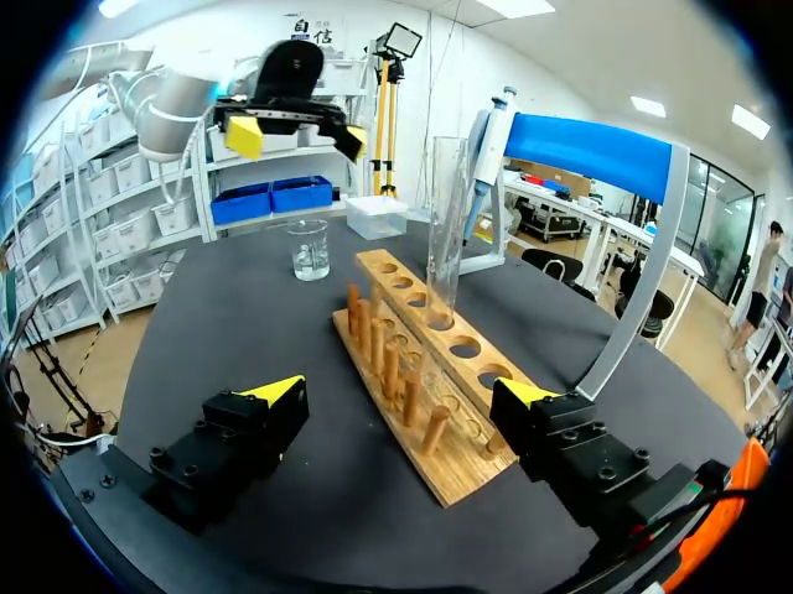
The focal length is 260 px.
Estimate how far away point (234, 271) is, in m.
0.417
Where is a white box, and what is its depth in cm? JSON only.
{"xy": [376, 215], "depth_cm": 52.5}
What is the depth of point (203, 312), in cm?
30.7
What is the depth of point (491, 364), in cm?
15.1
